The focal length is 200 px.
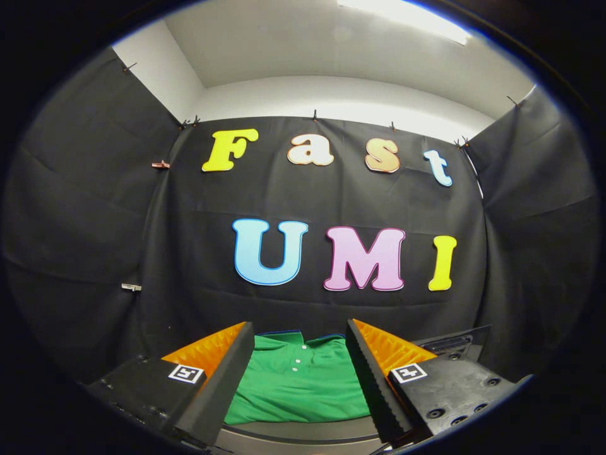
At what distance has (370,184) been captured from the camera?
37.90 inches

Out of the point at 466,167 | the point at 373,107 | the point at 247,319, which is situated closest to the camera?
the point at 247,319

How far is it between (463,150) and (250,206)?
1.54m

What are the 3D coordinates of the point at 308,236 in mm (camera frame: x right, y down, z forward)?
(27, 43, 905)

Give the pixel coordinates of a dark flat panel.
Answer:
(456, 341)

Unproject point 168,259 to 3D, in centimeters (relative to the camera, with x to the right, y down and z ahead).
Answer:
(-71.3, 19.1, 89.6)

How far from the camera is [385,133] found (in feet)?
3.51

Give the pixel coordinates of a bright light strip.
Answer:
(405, 15)

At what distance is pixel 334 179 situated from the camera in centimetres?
97.4

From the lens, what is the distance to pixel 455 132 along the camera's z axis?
1136 millimetres

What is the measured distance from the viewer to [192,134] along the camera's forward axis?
3.698 ft

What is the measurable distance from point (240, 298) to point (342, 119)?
1.36m

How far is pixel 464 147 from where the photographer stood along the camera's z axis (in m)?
1.02

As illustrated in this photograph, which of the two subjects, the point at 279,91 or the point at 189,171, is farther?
the point at 279,91

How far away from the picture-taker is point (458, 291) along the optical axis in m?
0.78

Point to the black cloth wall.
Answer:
(83,221)

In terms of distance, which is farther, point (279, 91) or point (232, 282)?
point (279, 91)

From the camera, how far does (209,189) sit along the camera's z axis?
98.7cm

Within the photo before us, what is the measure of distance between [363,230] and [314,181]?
14.08 inches

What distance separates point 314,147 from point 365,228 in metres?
0.57
